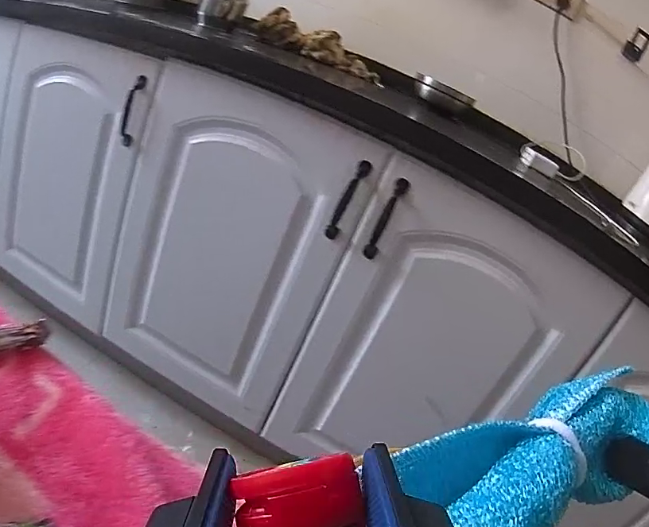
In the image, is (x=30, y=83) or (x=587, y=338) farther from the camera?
(x=30, y=83)

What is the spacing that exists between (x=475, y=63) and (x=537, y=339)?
719 mm

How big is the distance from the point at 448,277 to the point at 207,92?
455 mm

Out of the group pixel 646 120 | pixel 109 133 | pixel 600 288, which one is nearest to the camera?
pixel 600 288

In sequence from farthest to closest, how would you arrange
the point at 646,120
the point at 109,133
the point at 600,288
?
the point at 646,120 > the point at 109,133 > the point at 600,288

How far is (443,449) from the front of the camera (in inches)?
6.24

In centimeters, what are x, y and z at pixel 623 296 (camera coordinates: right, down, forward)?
(42.2, 2.8, 60.0)

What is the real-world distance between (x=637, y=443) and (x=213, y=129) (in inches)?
27.66

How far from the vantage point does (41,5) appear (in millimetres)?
738

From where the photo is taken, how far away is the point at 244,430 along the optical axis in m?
0.945

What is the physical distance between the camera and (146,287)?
876 mm

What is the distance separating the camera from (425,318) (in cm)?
71.5

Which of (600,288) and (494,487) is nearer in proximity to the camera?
(494,487)

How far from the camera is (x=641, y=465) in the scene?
0.499 feet

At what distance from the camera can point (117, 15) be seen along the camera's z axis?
2.303 feet

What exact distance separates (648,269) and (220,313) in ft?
2.250

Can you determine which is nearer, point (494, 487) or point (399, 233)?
point (494, 487)

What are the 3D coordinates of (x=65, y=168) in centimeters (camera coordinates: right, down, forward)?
(-49.6, -20.5, 85.4)

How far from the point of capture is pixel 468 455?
0.159m

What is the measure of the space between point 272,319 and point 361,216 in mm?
237

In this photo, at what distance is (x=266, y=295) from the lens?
79.5cm

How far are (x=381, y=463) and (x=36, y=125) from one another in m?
1.007

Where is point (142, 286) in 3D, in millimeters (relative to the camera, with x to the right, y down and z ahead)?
(-341, 36, 879)
